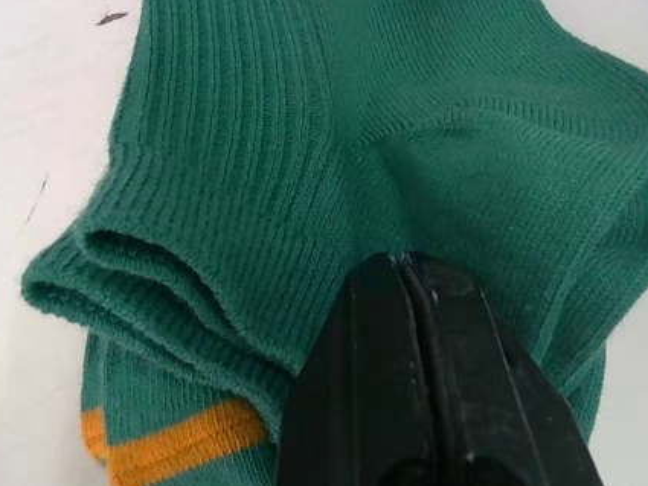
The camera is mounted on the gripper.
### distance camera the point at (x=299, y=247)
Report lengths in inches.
3.6

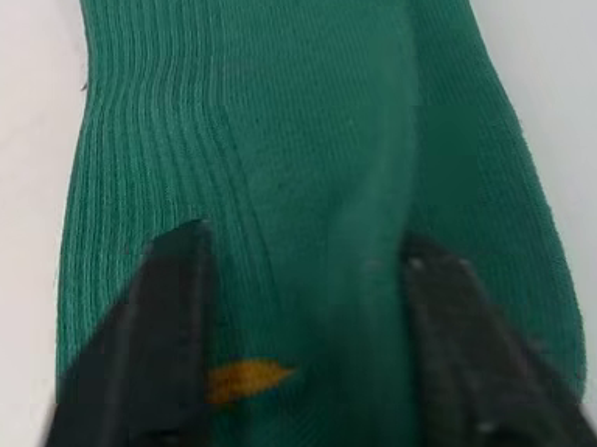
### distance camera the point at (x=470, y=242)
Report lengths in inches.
3.9

